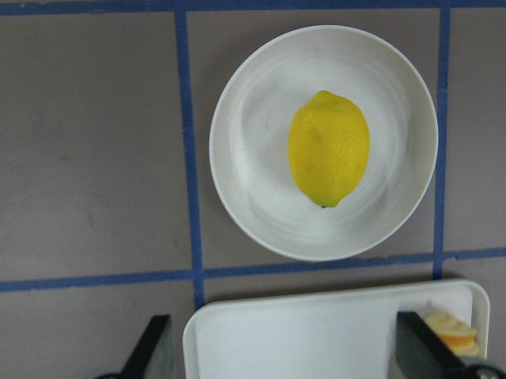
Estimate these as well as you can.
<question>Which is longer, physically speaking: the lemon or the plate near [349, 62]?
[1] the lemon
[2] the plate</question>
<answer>[2] the plate</answer>
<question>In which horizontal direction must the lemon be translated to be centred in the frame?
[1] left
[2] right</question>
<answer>[1] left</answer>
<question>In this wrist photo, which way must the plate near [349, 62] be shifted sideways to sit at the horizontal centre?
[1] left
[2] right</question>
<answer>[1] left</answer>
